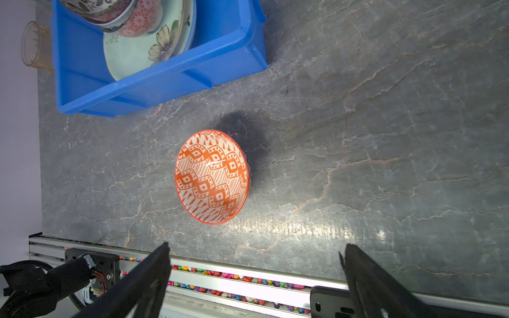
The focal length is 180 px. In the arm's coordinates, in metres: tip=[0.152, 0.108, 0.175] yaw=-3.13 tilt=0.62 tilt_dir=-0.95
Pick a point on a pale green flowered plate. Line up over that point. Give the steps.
Pale green flowered plate: pixel (131, 54)
Where the gripper would land: (300, 195)
Offset right in the picture ≈ -0.293 m
Offset up in the picture ≈ 0.225 m
Picture right, in the arm's axes = (cos(yaw), sin(yaw)) = (cos(-3.13), sin(-3.13)) = (-1.000, -0.012)
Picture up, in the arm's axes = (-sin(yaw), cos(yaw)) = (0.012, -1.000)
Move = offset right · picture right + offset up · picture up = -0.293 · (-1.000, -0.012) + 0.225 · (0.012, -1.000) = (0.296, -0.221) m
Goal = tip + move = (0.152, 0.108) + (0.296, -0.221) = (0.448, -0.113) m
Distance to move = √(0.296² + (-0.221)²) = 0.369 m
Lined up before moving (within 0.02 m)? 0.369 ≥ 0.02, so no
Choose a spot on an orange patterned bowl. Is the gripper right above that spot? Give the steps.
Orange patterned bowl: pixel (211, 167)
Where the gripper would land: (300, 195)
Offset right in the picture ≈ -0.140 m
Offset up in the picture ≈ 0.036 m
Picture right, in the arm's axes = (cos(yaw), sin(yaw)) = (cos(-3.13), sin(-3.13)) = (-1.000, -0.012)
Picture up, in the arm's axes = (-sin(yaw), cos(yaw)) = (0.012, -1.000)
Move = offset right · picture right + offset up · picture up = -0.140 · (-1.000, -0.012) + 0.036 · (0.012, -1.000) = (0.140, -0.034) m
Goal = tip + move = (0.152, 0.108) + (0.140, -0.034) = (0.292, 0.074) m
Distance to move = √(0.140² + (-0.034)²) = 0.144 m
Lined up (within 0.02 m)? 0.144 ≥ 0.02, so no
